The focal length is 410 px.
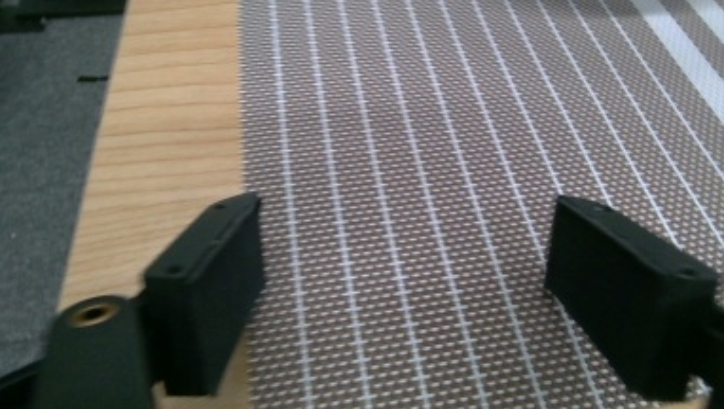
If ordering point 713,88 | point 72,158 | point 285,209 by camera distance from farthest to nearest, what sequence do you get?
point 72,158 > point 713,88 > point 285,209

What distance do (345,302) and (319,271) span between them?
0.010 m

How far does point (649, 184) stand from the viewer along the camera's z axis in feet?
0.388

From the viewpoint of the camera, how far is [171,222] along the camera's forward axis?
0.112 m

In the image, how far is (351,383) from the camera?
0.093 m

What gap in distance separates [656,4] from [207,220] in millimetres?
184

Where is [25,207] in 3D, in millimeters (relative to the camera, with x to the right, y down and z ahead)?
(-667, 6, 822)

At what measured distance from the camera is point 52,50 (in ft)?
3.392

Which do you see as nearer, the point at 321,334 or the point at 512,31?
the point at 321,334

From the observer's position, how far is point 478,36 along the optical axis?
146 millimetres

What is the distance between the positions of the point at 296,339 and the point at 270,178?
0.046m

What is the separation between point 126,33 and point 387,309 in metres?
0.133

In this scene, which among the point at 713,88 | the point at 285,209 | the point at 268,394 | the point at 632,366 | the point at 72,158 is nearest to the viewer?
the point at 632,366

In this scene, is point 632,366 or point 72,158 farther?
point 72,158

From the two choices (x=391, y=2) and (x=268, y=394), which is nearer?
(x=268, y=394)

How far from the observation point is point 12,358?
2.272 feet

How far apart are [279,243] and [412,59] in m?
0.078

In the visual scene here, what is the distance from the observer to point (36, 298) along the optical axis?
73.7cm

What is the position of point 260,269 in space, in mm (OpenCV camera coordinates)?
(-24, 16, 99)

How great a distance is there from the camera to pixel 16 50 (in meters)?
1.033

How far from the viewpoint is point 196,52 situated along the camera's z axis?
14.2 centimetres

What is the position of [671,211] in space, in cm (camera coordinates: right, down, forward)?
(8.8, 0.2, 11.4)

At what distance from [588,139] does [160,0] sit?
160 millimetres
